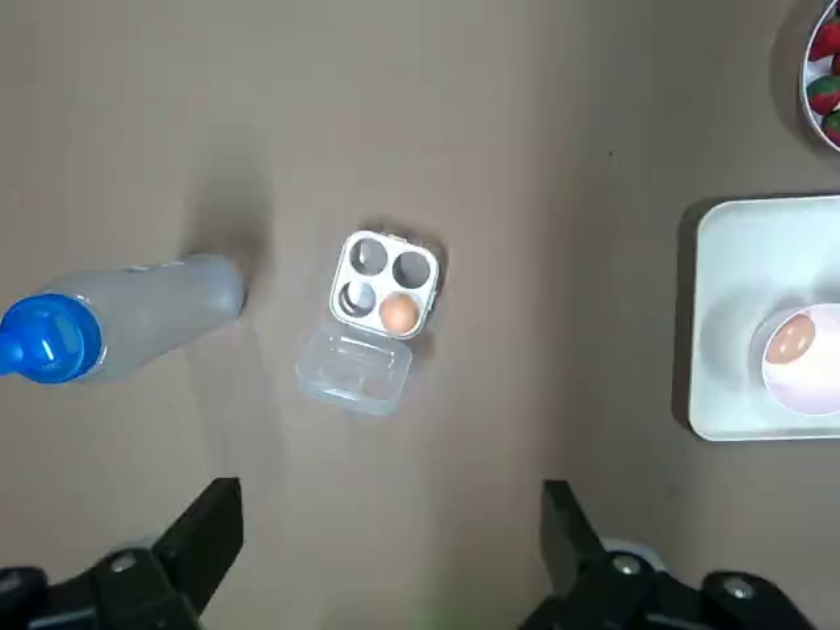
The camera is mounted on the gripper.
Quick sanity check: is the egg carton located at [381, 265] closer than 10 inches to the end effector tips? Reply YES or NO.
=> NO
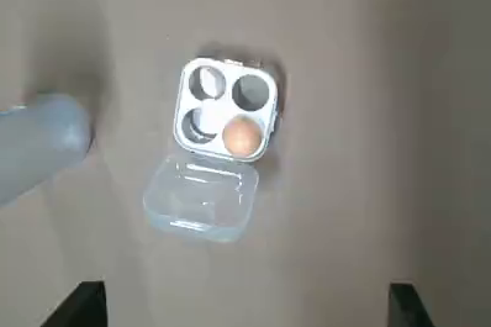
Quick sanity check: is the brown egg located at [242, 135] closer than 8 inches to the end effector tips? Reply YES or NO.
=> NO
